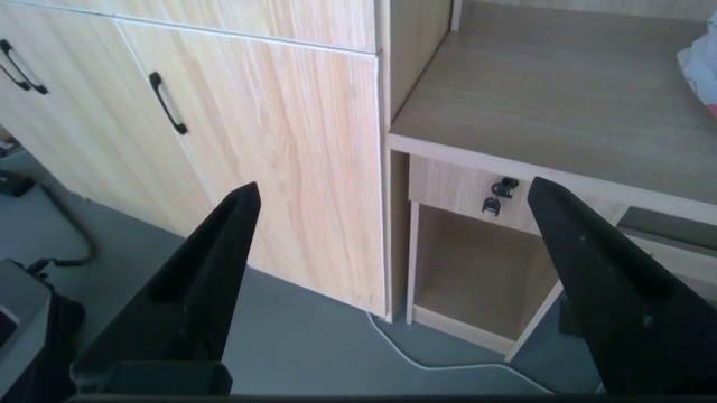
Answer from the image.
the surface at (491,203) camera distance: 51.4 cm.
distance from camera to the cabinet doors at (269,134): 60.3 cm.
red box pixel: Not in the image.
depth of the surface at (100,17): 56.0 cm.
